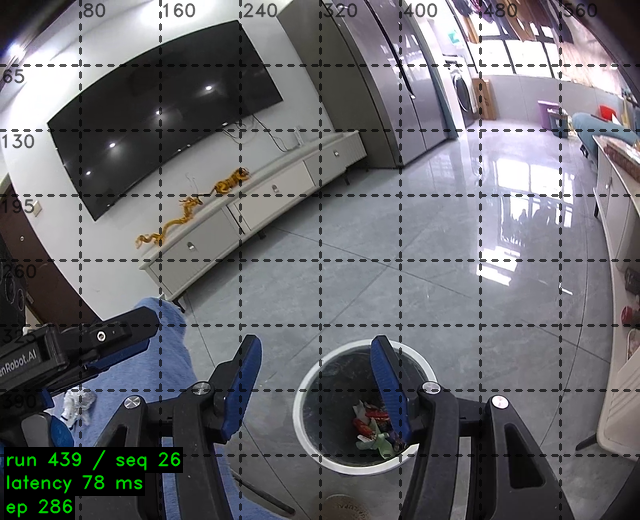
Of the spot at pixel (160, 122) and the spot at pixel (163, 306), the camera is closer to the spot at pixel (163, 306).
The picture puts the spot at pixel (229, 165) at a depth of 154 centimetres.
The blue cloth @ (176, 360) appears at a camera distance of 41 centimetres.
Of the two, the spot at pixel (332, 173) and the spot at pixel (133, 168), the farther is the spot at pixel (332, 173).
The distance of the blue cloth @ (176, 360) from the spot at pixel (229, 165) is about 152 centimetres.
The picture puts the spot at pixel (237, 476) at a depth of 41 centimetres.
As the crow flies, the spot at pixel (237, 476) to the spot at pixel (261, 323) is 68 centimetres.
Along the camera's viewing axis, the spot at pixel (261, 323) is 104 centimetres out.
